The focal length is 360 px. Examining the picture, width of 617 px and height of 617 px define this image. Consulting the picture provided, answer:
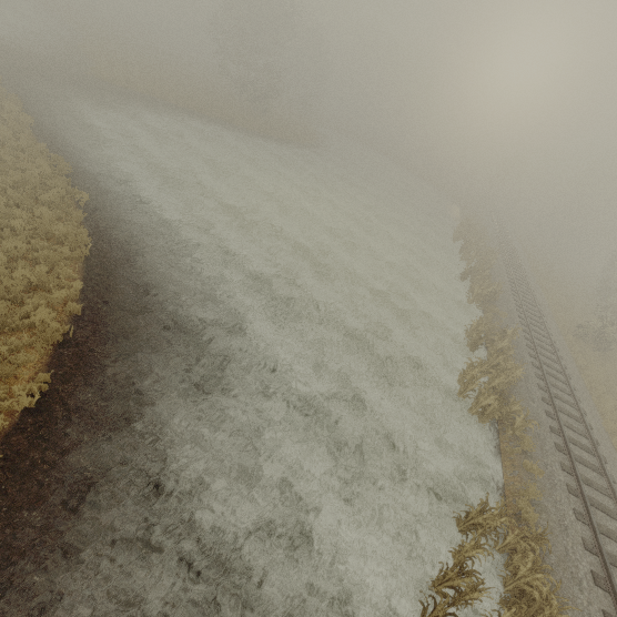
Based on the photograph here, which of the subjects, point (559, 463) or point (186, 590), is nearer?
point (186, 590)

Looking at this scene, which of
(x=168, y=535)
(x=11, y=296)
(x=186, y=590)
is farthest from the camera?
(x=11, y=296)

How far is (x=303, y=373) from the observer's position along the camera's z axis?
12609 mm

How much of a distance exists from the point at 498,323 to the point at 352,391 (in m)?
13.3

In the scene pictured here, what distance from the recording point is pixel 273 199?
84.0ft

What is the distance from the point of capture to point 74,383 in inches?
358

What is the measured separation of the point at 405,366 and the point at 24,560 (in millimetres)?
13161

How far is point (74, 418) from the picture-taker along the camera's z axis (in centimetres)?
841

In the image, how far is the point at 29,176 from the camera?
14.6 metres

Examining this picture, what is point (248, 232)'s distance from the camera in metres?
19.8

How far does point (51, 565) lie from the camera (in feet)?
20.6

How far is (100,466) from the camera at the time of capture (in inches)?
307

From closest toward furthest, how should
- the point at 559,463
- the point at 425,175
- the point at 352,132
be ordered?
1. the point at 559,463
2. the point at 425,175
3. the point at 352,132

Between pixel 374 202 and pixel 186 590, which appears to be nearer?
pixel 186 590

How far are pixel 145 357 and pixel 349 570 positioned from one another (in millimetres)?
7806

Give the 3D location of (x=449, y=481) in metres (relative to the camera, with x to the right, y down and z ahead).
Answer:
(4.66, 5.68, 11.20)

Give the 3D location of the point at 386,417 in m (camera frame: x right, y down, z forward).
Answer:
(2.82, 3.93, 12.41)

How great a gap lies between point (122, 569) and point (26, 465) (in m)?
2.92

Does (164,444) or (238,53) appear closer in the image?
(164,444)

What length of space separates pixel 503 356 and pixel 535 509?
279 inches

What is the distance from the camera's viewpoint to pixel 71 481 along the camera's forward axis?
740 centimetres
